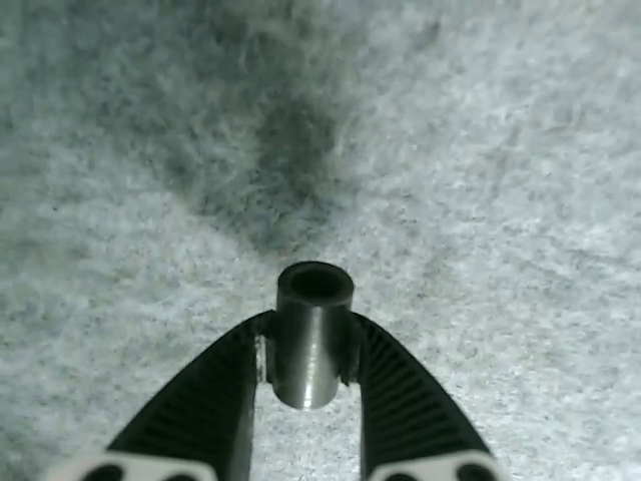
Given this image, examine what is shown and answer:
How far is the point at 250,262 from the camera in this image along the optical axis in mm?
142

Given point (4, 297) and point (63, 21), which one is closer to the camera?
point (63, 21)

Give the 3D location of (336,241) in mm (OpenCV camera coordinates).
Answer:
(1, 0, 137)

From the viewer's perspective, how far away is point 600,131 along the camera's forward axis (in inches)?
4.67

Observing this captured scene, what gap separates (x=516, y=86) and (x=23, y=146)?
5.33 inches

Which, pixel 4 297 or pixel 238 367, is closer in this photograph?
pixel 238 367

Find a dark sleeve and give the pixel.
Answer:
[311,301]

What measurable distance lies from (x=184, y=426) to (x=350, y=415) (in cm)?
10.0

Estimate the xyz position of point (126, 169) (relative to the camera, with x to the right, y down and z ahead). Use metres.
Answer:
(-0.059, -0.020, 0.130)

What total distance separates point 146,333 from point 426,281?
3.78 inches

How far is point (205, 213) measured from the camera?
0.135 m

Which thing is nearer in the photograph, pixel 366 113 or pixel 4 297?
pixel 366 113

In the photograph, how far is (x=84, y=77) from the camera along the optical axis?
0.391 ft

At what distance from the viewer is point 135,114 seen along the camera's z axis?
12.3cm

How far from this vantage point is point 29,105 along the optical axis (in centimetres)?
12.3

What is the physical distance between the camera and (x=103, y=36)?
0.376 feet

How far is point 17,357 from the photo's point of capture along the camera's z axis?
162 millimetres

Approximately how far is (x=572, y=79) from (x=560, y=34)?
0.011 m
